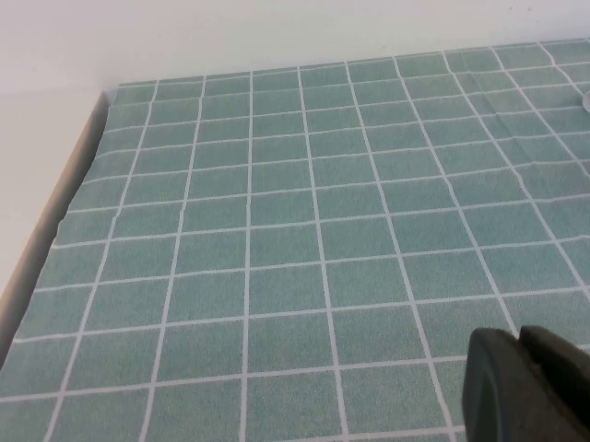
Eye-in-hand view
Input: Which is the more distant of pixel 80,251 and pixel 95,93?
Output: Pixel 95,93
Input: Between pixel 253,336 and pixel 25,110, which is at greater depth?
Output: Pixel 25,110
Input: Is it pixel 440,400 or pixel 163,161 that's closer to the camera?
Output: Pixel 440,400
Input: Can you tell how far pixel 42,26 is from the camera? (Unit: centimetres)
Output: 52.6 cm
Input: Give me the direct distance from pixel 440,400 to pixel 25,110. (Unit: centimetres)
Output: 46.8 cm
